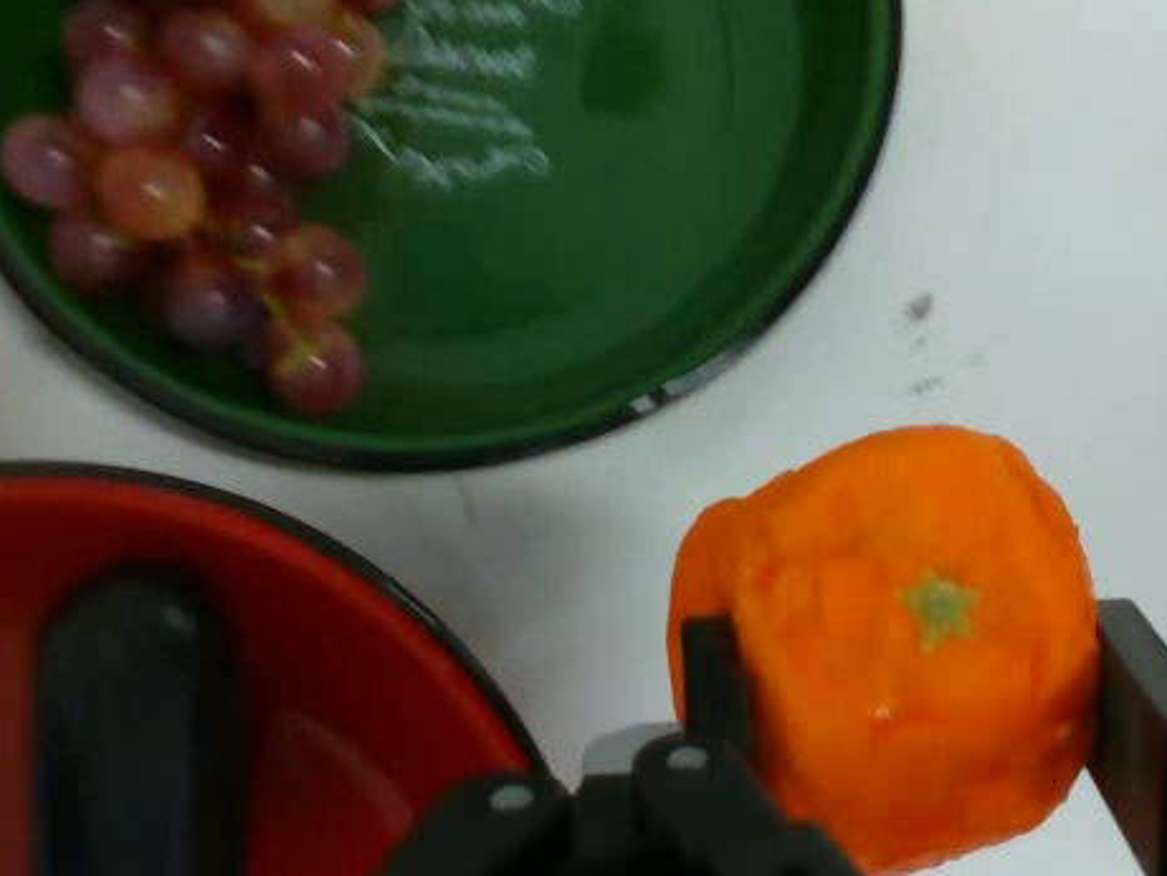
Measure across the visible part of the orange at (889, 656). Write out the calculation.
Actual size ~ 5.2 cm
Opposite edges: (818, 459), (962, 854)
Size in pixels = sqrt((962 - 818)**2 + (854 - 459)**2) = 420 px
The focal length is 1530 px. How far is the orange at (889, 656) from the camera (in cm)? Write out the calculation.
Distance = focal length * actual size / size in pixels = 1530 * 5.2 / 420 = 18.9 cm
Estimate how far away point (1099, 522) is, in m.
0.38
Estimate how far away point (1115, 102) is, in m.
0.39
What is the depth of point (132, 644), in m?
0.32
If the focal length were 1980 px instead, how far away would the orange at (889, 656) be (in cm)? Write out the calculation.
Distance = focal length * actual size / size in pixels = 1980 * 5.2 / 420 = 24.5 cm
